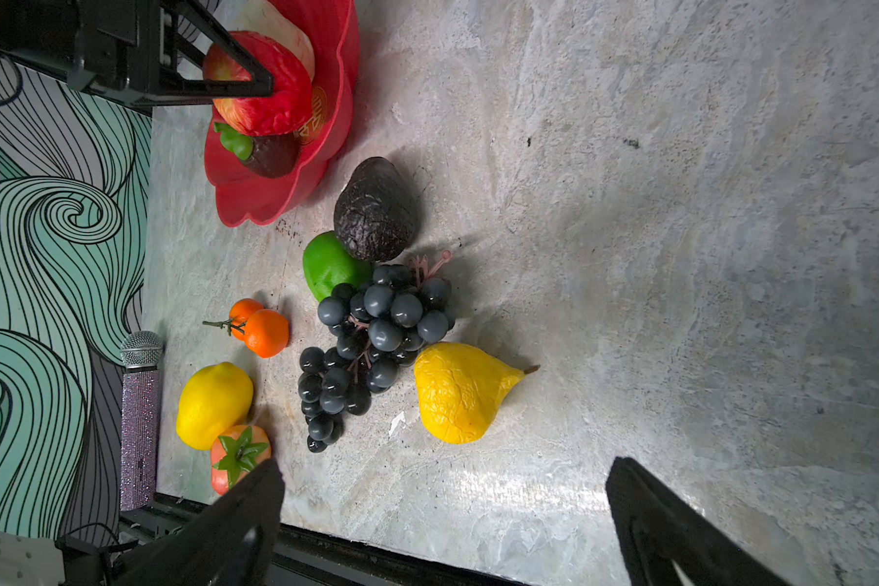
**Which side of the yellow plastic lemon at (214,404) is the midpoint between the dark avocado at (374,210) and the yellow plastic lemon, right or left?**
Right.

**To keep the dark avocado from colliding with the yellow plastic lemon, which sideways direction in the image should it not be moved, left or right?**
Left.

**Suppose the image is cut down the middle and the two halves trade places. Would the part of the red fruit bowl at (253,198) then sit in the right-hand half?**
Yes.

